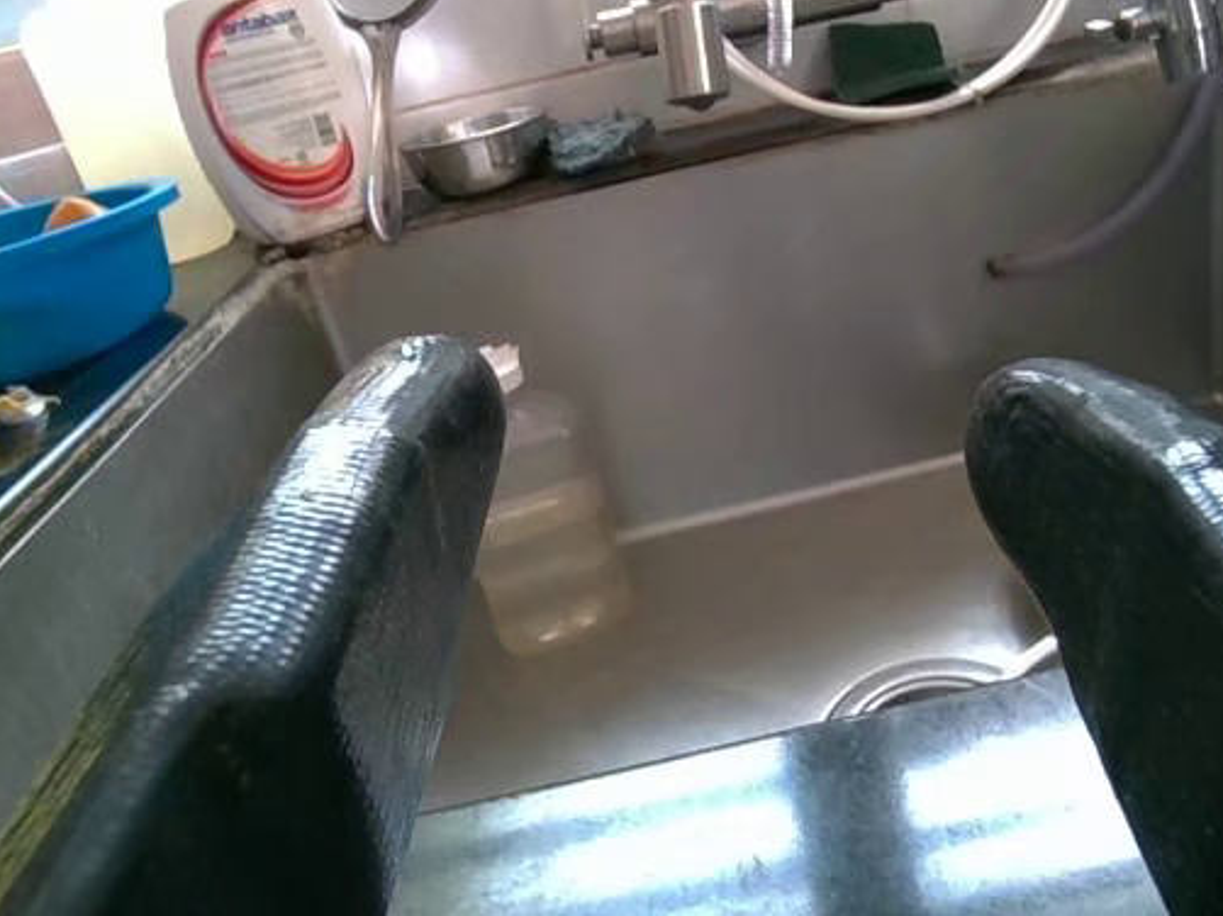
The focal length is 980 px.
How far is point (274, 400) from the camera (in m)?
0.451
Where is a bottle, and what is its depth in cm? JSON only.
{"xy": [266, 74], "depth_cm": 49.6}
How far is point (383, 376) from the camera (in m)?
0.085
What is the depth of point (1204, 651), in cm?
6.5
